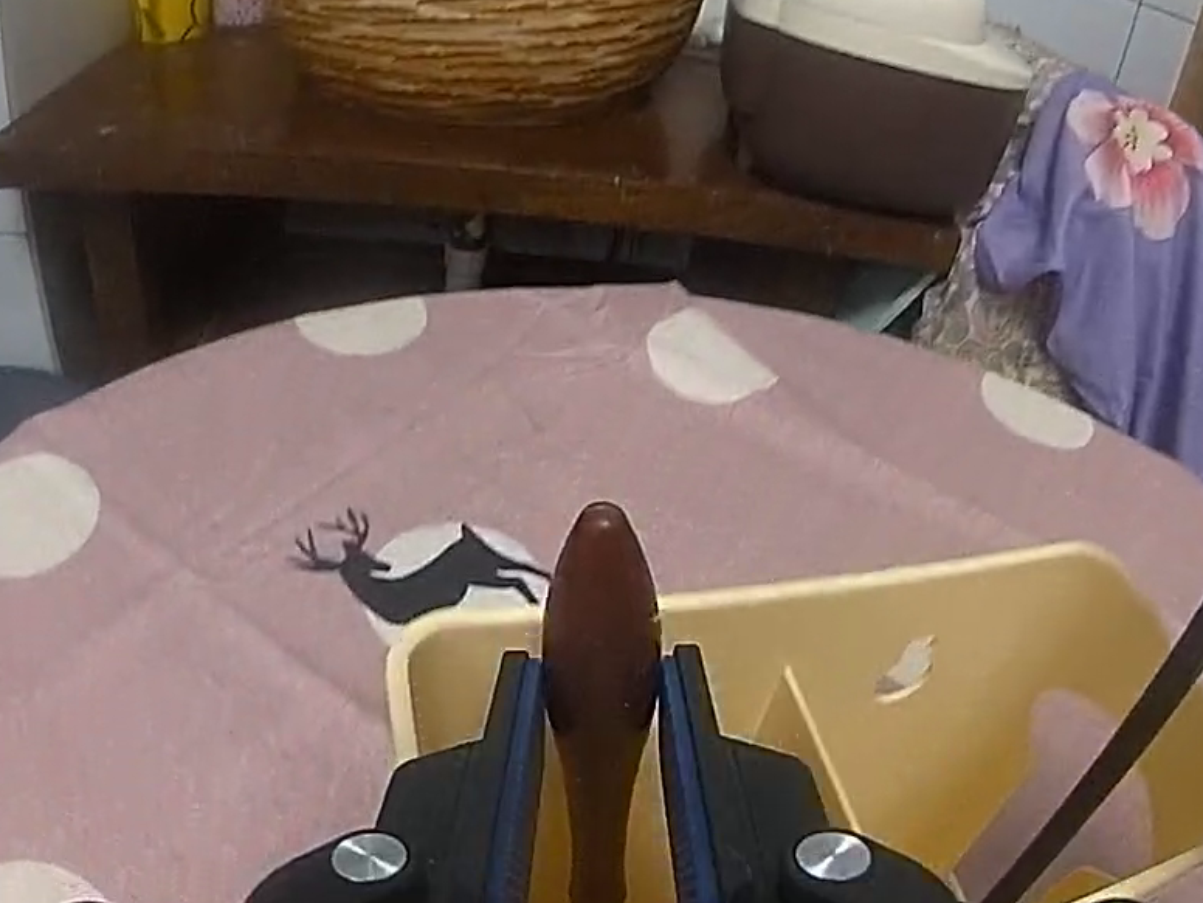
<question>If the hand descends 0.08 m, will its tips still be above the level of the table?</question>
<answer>yes</answer>
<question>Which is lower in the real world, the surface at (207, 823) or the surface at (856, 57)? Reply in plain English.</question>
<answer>Of the surface at (207, 823) and the surface at (856, 57), the surface at (207, 823) is lower.</answer>
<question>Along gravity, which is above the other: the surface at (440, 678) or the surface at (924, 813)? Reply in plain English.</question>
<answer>The one that's higher is the surface at (440, 678).</answer>
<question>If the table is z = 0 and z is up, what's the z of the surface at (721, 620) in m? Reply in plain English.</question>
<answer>The surface at (721, 620) is 0.147 m above the table.</answer>
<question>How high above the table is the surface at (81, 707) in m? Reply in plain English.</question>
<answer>Relative to the table, the height of the surface at (81, 707) is 0.000 m.</answer>
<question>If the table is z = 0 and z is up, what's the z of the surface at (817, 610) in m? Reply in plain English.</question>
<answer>Relative to the table, the height of the surface at (817, 610) is 0.147 m.</answer>
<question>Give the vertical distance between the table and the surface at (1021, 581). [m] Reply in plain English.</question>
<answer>Relative to the table, the height of the surface at (1021, 581) is 0.148 m.</answer>
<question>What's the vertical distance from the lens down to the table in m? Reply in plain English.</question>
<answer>The lens's height over the table is 0.267 m.</answer>
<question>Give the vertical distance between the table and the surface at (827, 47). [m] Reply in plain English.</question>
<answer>Measured up from the table, the surface at (827, 47) is at 0.121 m.</answer>
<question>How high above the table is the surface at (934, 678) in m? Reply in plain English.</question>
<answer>Measured up from the table, the surface at (934, 678) is at 0.124 m.</answer>
